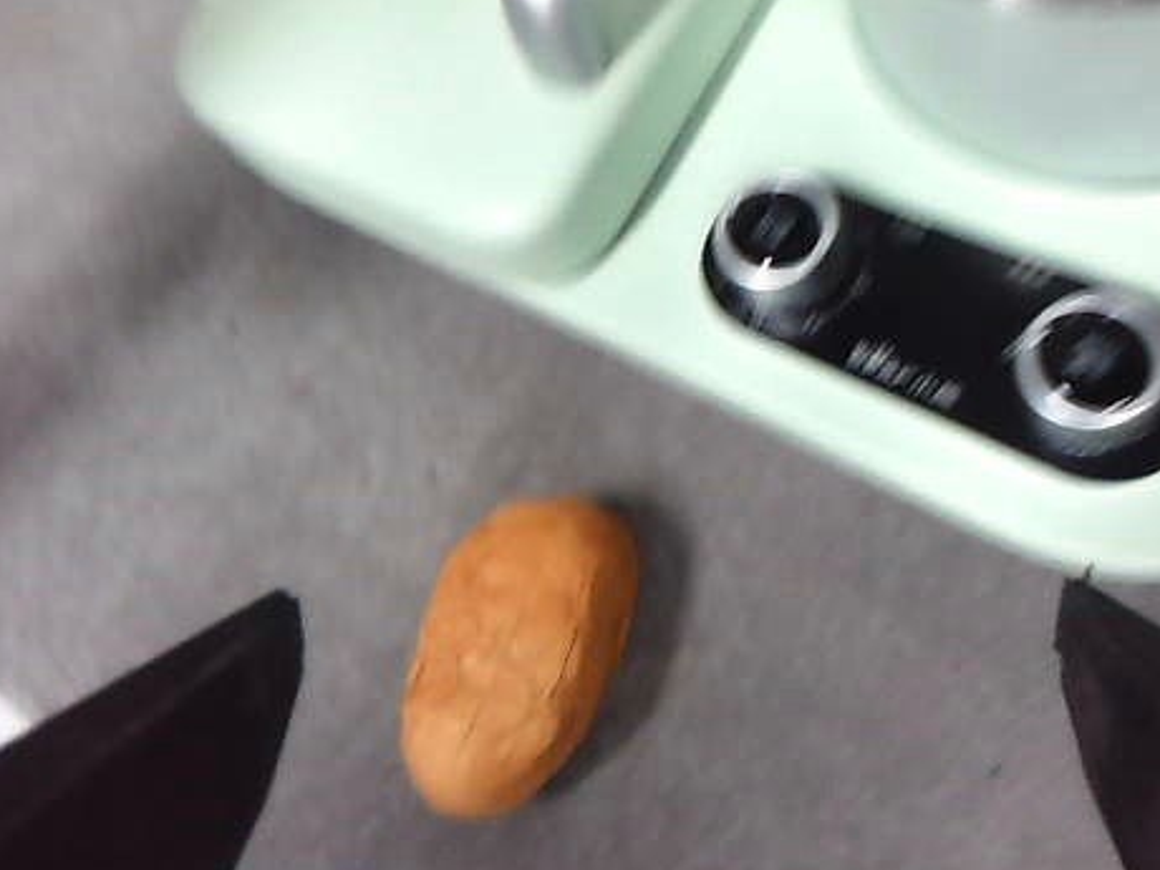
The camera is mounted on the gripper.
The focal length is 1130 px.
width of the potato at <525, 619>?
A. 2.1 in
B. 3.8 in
A. 2.1 in
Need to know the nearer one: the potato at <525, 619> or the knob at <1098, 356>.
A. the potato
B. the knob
B. the knob
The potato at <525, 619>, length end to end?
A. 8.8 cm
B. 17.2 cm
A. 8.8 cm
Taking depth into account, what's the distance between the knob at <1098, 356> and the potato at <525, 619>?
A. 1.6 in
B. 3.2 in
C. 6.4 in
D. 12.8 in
C. 6.4 in
